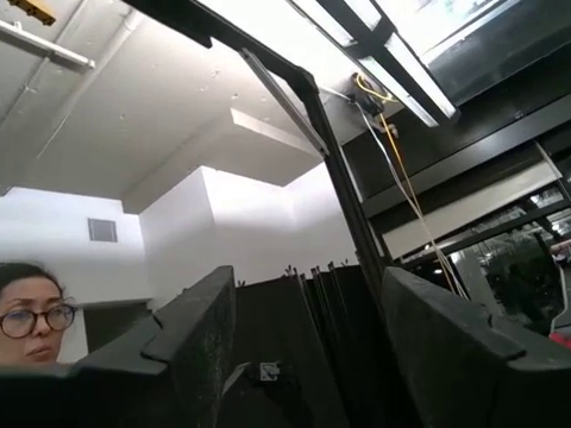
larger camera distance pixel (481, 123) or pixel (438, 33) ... pixel (481, 123)
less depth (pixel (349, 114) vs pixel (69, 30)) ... pixel (69, 30)
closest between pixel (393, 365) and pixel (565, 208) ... pixel (393, 365)
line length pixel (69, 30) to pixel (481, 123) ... 3.19 m
